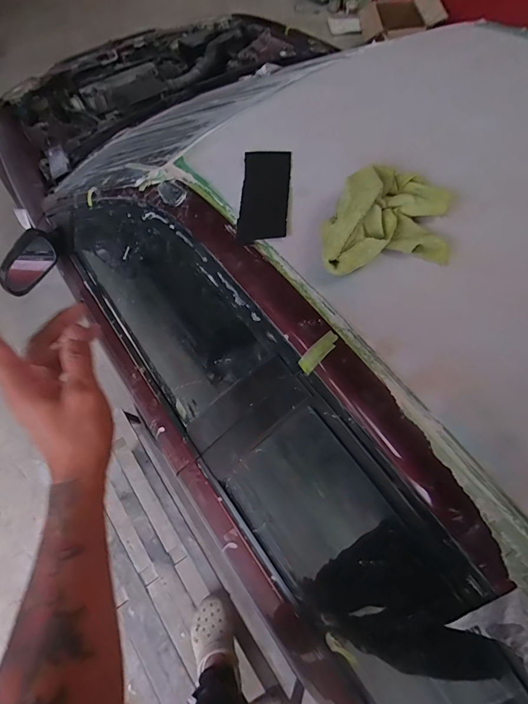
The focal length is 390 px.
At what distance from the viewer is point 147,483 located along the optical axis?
128.1cm

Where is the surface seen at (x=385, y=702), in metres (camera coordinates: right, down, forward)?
(0.246, 0.711, 0.801)

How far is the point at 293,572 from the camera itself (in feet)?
2.95

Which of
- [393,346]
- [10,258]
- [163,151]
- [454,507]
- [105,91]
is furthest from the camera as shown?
[105,91]

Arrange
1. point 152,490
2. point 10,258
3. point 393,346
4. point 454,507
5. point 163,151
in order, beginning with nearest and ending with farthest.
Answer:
point 454,507, point 393,346, point 163,151, point 10,258, point 152,490

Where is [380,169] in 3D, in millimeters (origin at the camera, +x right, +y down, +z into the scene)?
(205, -321, 694)

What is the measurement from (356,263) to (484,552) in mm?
421

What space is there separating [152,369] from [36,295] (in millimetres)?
1724

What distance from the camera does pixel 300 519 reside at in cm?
94.7

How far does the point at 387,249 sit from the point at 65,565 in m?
0.59

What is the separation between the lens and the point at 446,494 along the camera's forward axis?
1.675ft

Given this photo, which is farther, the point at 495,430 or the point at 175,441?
the point at 175,441

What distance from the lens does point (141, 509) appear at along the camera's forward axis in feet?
4.12

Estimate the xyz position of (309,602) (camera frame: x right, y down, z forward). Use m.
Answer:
(0.094, 0.522, 0.822)

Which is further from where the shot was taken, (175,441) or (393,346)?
(175,441)

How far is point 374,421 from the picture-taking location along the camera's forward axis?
581 mm

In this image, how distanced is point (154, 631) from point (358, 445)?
3.145 ft

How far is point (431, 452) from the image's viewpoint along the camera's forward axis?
1.724 ft

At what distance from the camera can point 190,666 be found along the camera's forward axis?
107.9 centimetres

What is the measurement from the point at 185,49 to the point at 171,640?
2.85m

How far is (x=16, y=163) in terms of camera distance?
1.73 meters

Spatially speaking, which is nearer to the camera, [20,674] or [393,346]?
[20,674]

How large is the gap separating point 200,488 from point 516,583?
2.284ft
